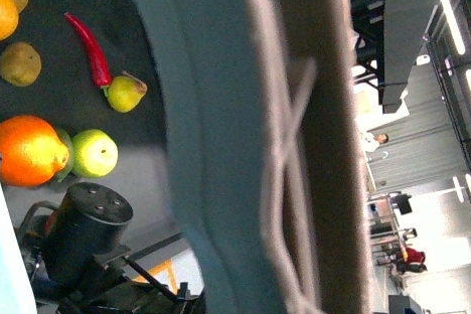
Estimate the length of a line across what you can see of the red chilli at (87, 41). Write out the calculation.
Actual size ≈ 13.4 cm
Edge pixels: (77, 17), (106, 85)
Size in pixels = √((106 − 77)² + (85 − 17)²) = 74 px
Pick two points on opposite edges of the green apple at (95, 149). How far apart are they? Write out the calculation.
Actual size ≈ 7.5 cm
Edge pixels: (95, 129), (95, 177)
Size in pixels = 177 − 129 = 48 px
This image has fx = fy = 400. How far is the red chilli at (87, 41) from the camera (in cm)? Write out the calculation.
Depth = focal length × actual size ÷ size in pixels = 400 × 13.4 ÷ 74 = 72.4 cm
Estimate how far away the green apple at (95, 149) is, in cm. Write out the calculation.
Depth = focal length × actual size ÷ size in pixels = 400 × 7.5 ÷ 48 = 62.5 cm
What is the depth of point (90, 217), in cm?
32.4
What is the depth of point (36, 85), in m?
0.610
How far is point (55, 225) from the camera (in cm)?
33.5
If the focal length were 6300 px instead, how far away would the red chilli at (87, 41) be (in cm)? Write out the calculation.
Depth = focal length × actual size ÷ size in pixels = 6300 × 13.4 ÷ 74 = 1140.8 cm
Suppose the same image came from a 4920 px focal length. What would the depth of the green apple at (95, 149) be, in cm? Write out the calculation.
Depth = focal length × actual size ÷ size in pixels = 4920 × 7.5 ÷ 48 = 768.8 cm
